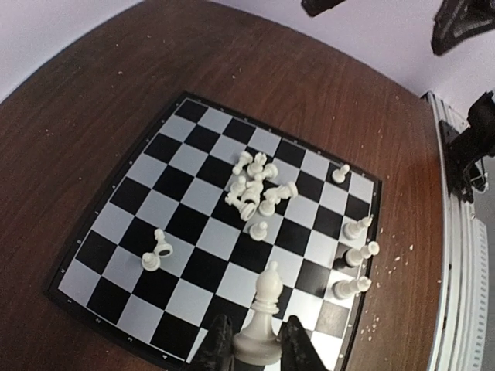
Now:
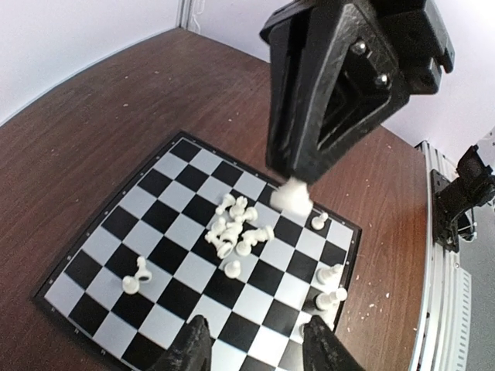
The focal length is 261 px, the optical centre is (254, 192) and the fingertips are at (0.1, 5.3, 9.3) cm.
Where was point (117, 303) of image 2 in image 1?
[139, 283]
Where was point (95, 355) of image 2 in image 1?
[122, 343]
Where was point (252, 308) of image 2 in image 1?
[282, 271]
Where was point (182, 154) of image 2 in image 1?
[189, 114]
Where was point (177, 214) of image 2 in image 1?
[191, 178]
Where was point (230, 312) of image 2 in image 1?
[261, 278]
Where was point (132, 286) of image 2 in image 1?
[153, 262]
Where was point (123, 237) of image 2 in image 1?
[135, 210]
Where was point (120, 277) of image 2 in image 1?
[138, 255]
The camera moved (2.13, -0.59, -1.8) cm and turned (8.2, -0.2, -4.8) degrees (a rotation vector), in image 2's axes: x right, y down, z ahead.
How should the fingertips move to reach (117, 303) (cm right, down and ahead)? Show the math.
Same point in image 1: (139, 283)
Lens distortion: too large to triangulate
Depth by eye ≈ 20.3 cm
Right of the camera ≈ -12.6 cm
Down from the camera ≈ 10.2 cm
From the fingertips = (right, down, depth) - fingertips = (-12.6, 10.2, 20.3) - (0.1, 5.3, 9.3) = (-12.7, 4.9, 11.0) cm
Would the fingertips close on that exact spot? no
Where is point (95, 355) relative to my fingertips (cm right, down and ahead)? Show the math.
Same point in image 1: (122, 343)
Lens distortion: too large to triangulate
Depth by eye ≈ 17.0 cm
Right of the camera ≈ -14.0 cm
Down from the camera ≈ 14.3 cm
From the fingertips = (right, down, depth) - fingertips = (-14.0, 14.3, 17.0) - (0.1, 5.3, 9.3) = (-14.1, 9.0, 7.7) cm
Would the fingertips close on that exact spot? no
